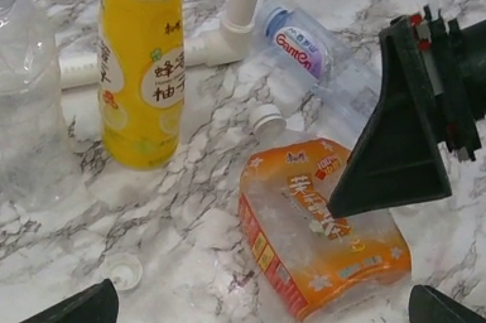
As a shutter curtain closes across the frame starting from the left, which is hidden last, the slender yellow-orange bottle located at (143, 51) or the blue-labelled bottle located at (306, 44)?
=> the blue-labelled bottle
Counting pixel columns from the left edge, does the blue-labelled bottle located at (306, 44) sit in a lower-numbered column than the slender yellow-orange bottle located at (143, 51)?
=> no
